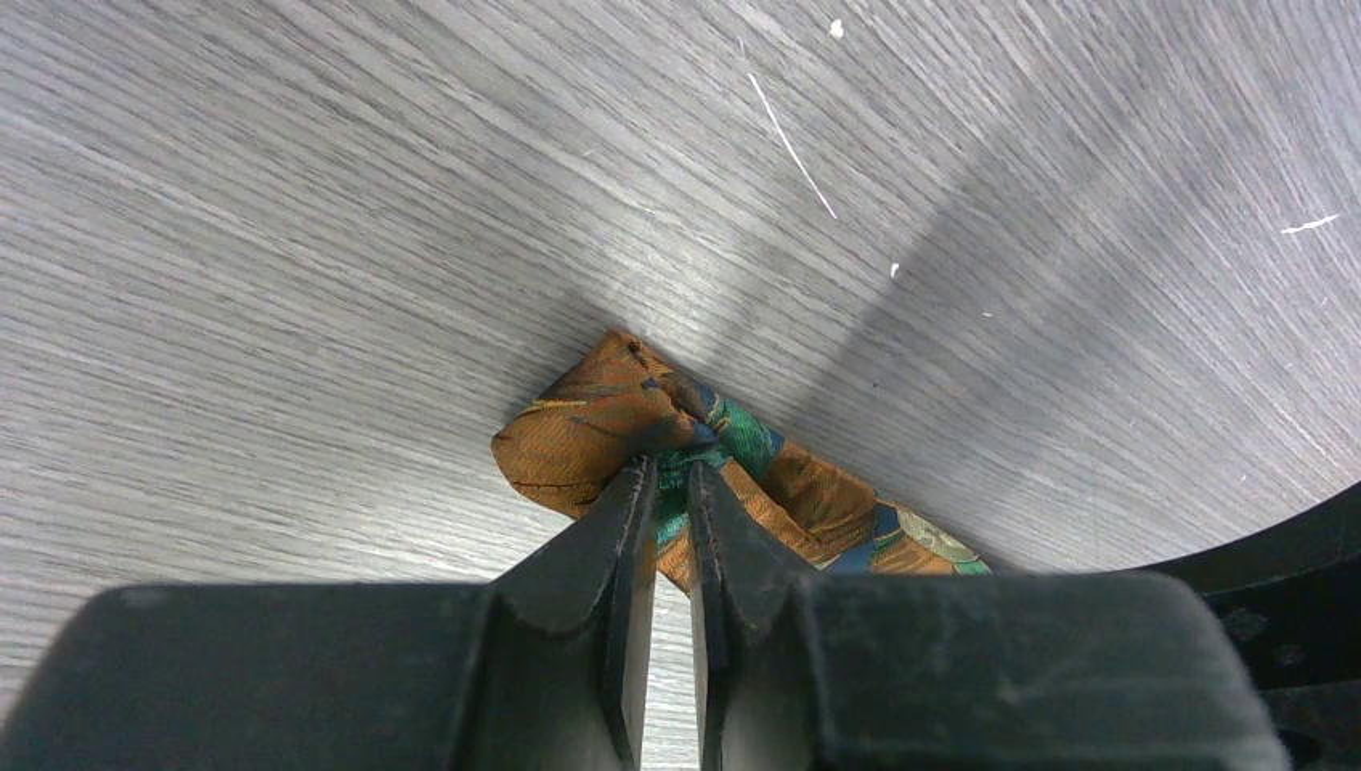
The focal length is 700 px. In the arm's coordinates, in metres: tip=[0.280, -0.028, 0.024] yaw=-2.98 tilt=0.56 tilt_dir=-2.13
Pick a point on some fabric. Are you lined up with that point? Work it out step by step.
Fabric: pixel (626, 408)
Where the gripper would land: (647, 443)
Offset right in the picture ≈ -0.011 m
Offset up in the picture ≈ 0.020 m
Picture right, in the arm's axes = (cos(yaw), sin(yaw)) = (cos(-2.98), sin(-2.98)) = (-0.987, -0.161)
Picture up, in the arm's axes = (-sin(yaw), cos(yaw)) = (0.161, -0.987)
Move = offset right × picture right + offset up × picture up = -0.011 × (-0.987, -0.161) + 0.020 × (0.161, -0.987) = (0.014, -0.018) m
Goal = tip + move = (0.280, -0.028) + (0.014, -0.018) = (0.294, -0.046) m
Distance to move = √(0.014² + (-0.018)²) = 0.023 m
Lined up (within 0.02 m)? 0.023 ≥ 0.02, so no
